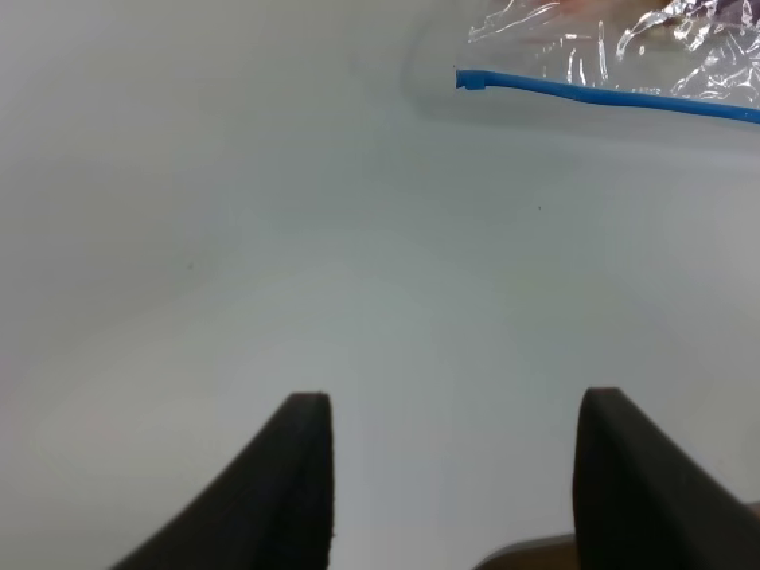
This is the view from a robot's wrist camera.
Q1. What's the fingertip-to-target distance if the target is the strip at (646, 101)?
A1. Distance is 42.9 centimeters.

